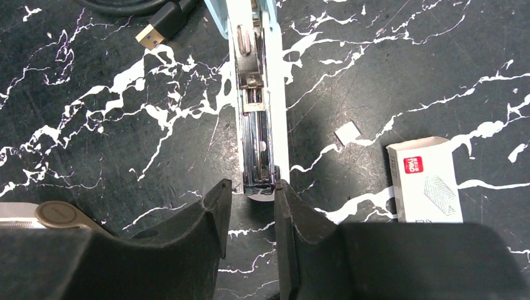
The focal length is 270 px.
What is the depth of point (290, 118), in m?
0.164
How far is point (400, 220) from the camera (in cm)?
15.4
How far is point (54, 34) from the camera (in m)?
0.182
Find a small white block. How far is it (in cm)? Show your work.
Location: (347, 132)
Opposite edges: (339, 139), (356, 127)
Size in pixels = sqrt((356 - 339)^2 + (139 - 127)^2) = 21 px
Actual size: about 1.2 cm
Depth = focal length * actual size / size in pixels = 270 * 1.2 / 21 = 15.4 cm
